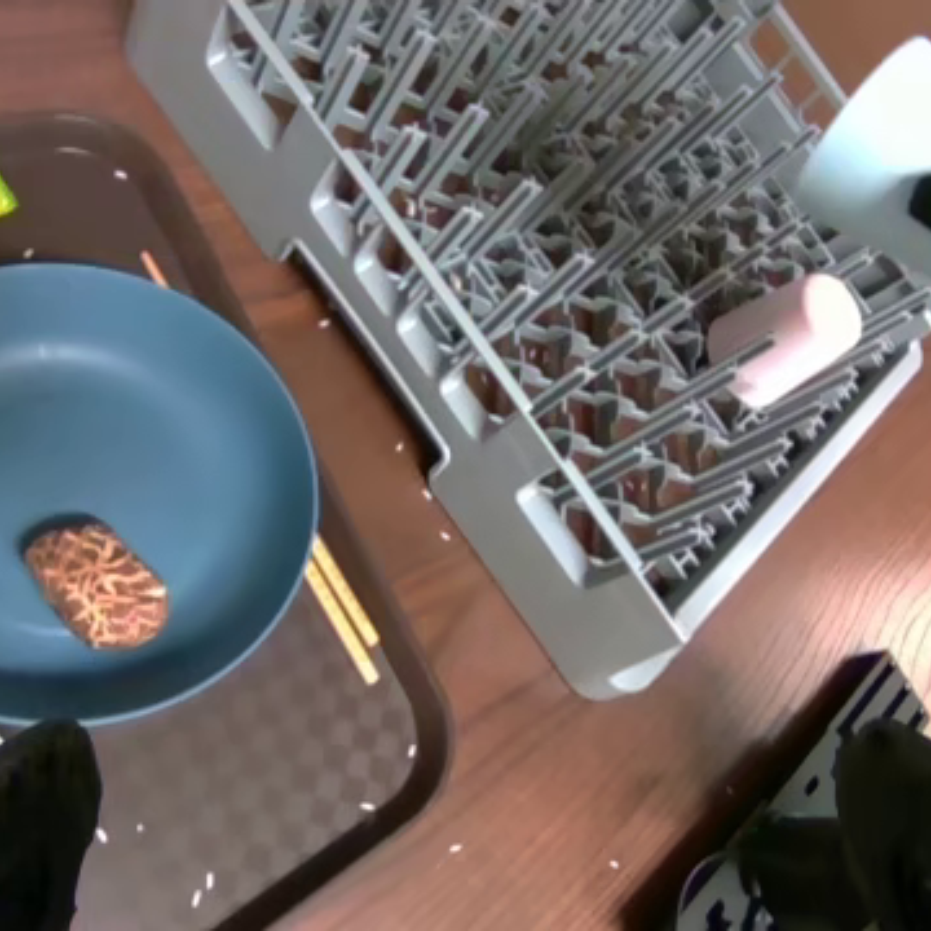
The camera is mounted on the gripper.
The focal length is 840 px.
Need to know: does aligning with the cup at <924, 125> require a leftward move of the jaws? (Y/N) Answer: N
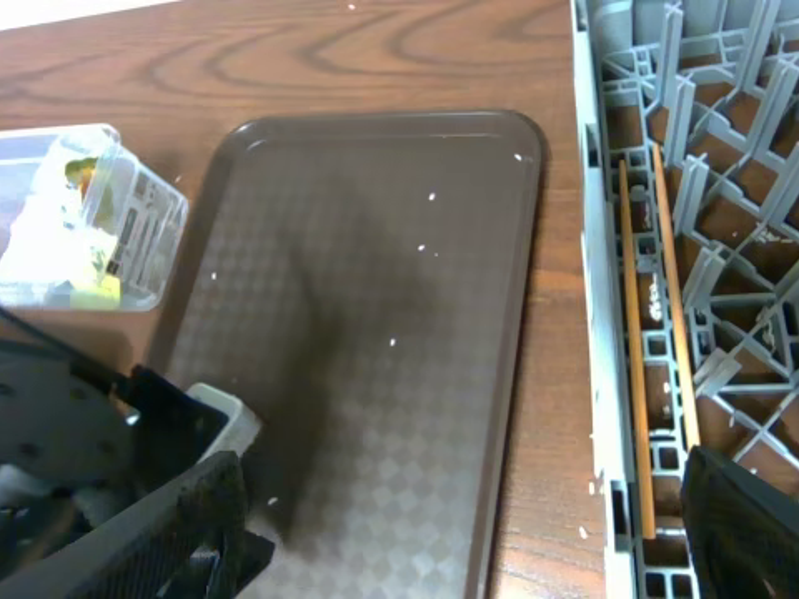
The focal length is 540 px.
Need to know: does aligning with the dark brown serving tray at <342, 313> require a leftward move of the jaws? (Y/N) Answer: Y
